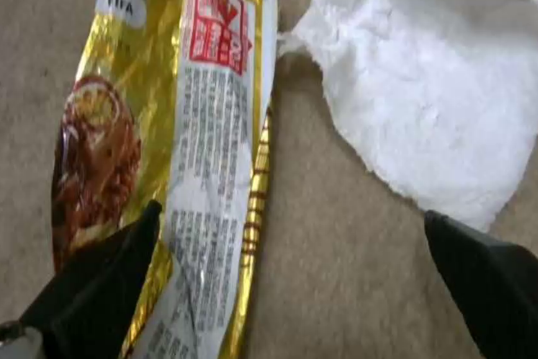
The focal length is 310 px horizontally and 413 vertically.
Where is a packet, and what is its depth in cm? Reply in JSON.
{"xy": [161, 124], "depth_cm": 12.9}
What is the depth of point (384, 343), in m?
0.12
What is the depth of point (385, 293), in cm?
12.6
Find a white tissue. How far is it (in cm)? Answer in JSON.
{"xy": [440, 80], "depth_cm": 14.1}
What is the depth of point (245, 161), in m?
0.13
